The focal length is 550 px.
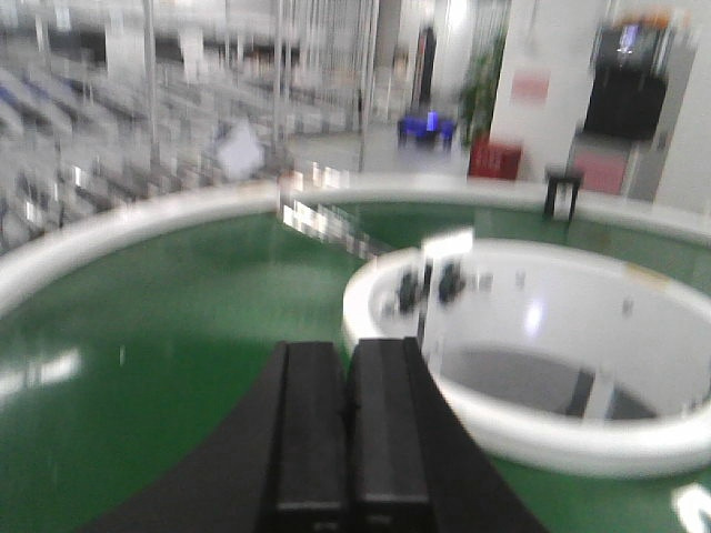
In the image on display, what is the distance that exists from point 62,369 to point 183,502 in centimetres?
73.7

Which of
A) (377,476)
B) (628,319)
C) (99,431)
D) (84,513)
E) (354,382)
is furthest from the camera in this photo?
(628,319)

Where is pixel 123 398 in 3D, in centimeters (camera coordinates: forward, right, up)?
(66.2, -26.2, -18.6)

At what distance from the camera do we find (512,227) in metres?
1.492

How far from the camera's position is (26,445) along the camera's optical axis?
57.6 cm

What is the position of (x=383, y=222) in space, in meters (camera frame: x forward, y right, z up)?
(1.426, 0.107, 0.054)

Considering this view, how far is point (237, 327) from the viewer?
845 millimetres

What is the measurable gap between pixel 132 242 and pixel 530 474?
91.4 cm

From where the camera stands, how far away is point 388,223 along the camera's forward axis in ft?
4.688

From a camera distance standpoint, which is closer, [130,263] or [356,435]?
[356,435]

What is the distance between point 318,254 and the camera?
3.839ft

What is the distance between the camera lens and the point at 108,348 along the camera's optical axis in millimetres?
767

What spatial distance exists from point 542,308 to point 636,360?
185mm

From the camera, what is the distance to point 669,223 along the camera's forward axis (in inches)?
59.18

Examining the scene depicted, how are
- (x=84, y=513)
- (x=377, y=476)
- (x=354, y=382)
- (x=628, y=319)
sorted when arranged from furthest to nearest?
(x=628, y=319), (x=84, y=513), (x=354, y=382), (x=377, y=476)

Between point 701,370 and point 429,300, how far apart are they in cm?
44.1

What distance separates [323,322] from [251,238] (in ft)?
1.372

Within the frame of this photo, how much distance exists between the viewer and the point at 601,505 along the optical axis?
1.810 feet

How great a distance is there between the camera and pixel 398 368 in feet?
0.348

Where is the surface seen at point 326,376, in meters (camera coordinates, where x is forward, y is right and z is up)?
(0.106, -0.003, -0.026)

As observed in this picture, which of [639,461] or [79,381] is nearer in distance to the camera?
[639,461]

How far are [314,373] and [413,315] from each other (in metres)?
0.891
